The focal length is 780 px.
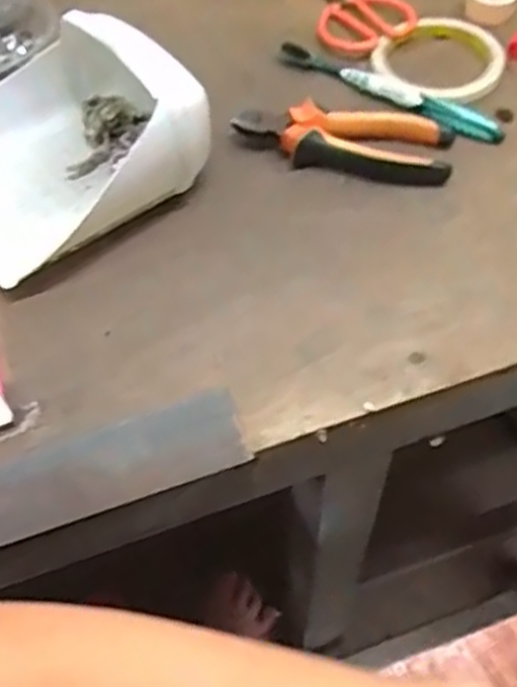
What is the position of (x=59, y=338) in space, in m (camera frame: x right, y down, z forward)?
(-0.126, -0.003, 0.488)

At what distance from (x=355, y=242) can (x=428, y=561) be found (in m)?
0.60

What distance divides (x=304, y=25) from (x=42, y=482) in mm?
437

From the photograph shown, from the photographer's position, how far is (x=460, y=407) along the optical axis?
0.50 m

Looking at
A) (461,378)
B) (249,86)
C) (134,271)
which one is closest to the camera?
(461,378)

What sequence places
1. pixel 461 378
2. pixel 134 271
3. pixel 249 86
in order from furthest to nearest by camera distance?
1. pixel 249 86
2. pixel 134 271
3. pixel 461 378

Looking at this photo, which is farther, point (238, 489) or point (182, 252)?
point (182, 252)

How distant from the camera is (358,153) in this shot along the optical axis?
0.55 metres

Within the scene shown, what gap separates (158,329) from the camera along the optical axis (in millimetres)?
488

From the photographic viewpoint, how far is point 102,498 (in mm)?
420

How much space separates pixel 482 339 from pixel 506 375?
2.5 cm

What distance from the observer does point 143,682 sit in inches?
10.90

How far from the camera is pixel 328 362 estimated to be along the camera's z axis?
1.556 ft

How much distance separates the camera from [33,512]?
0.41 meters

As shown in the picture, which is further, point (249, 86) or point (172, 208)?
point (249, 86)

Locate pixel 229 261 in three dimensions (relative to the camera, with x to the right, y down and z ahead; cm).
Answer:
(-2.0, -5.5, 51.8)

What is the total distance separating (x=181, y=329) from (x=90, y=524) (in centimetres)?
13.2

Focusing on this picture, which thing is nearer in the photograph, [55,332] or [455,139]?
[55,332]

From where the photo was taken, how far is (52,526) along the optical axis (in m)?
0.41

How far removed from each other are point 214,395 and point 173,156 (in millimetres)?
156

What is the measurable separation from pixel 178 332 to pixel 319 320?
3.44 inches

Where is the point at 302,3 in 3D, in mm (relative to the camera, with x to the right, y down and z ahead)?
(37, -291, 672)

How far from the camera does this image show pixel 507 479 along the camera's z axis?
49.26 inches
